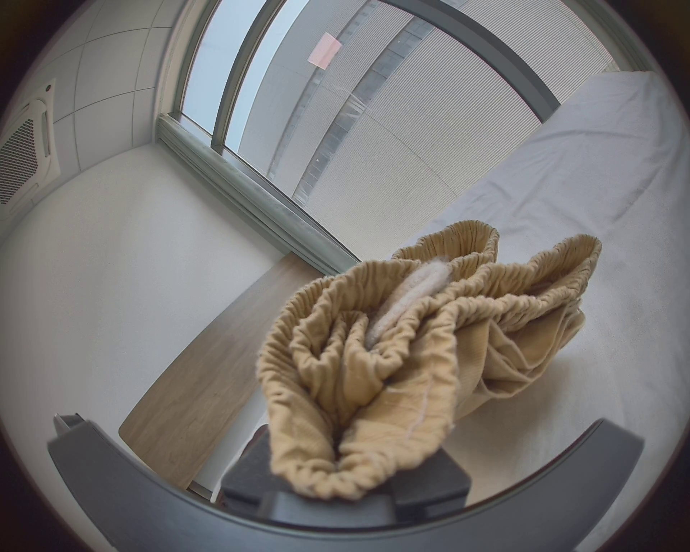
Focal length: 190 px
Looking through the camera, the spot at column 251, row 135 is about one thousand ninety-two millimetres away.
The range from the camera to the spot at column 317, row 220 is one thousand two hundred eighty-five millimetres.
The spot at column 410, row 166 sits eight hundred fifty-four millimetres from the camera.
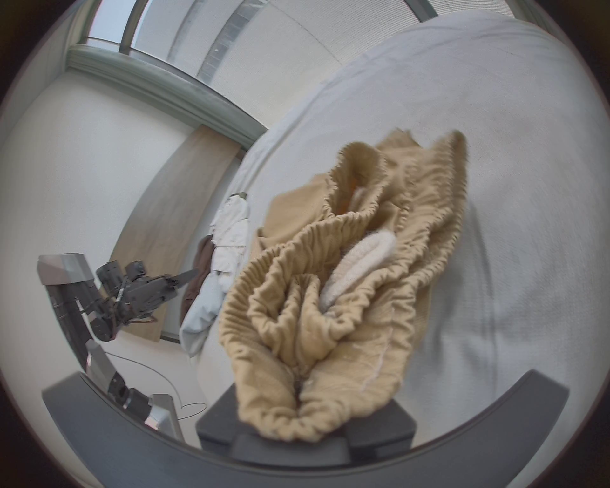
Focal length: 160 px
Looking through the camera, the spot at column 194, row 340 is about three hundred fifty-nine millimetres away.
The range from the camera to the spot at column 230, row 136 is one thousand one hundred seventeen millimetres.
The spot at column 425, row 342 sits eighty-four millimetres from the camera.
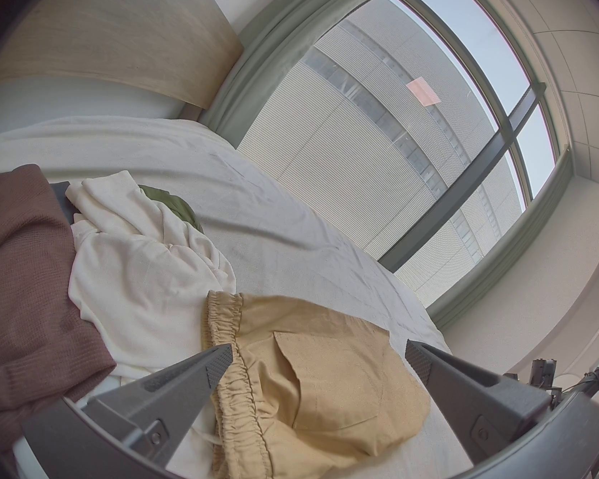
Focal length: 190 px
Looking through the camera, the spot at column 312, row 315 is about two hundred forty-three millimetres away.
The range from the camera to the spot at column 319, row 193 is one thousand one hundred ninety-five millimetres.
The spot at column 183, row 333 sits one hundred twenty-nine millimetres from the camera.
